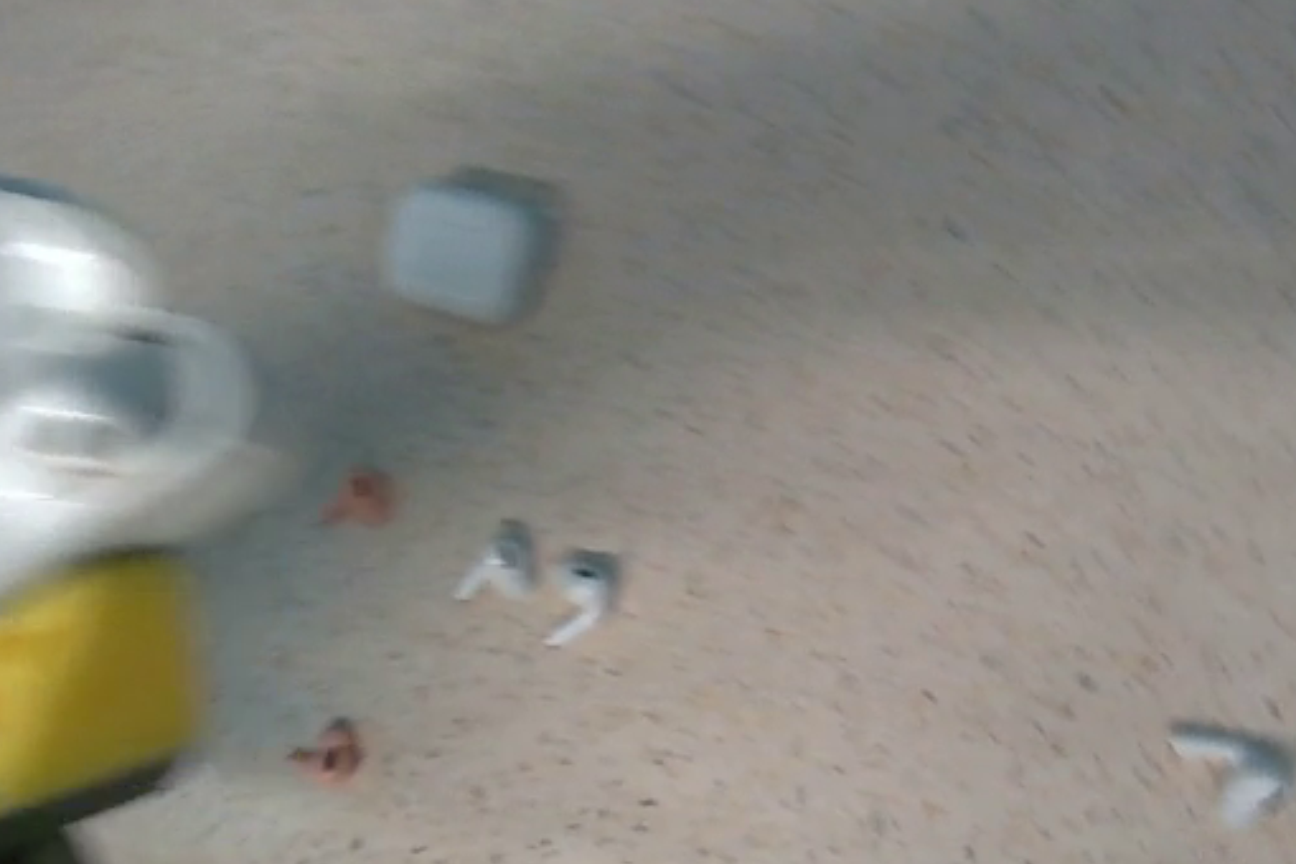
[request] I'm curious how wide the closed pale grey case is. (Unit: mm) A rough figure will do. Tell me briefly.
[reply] roughly 61 mm
